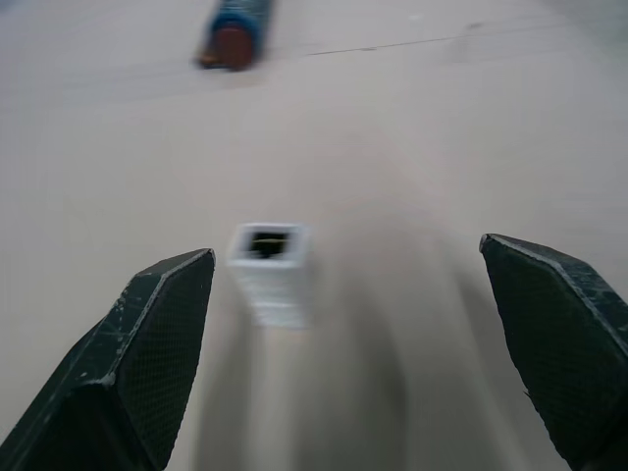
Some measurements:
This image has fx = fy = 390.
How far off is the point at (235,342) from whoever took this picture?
about 12.1 cm

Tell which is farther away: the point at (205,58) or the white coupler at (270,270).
the point at (205,58)

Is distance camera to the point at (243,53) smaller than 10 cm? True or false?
false

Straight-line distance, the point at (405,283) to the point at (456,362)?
about 2.9 cm

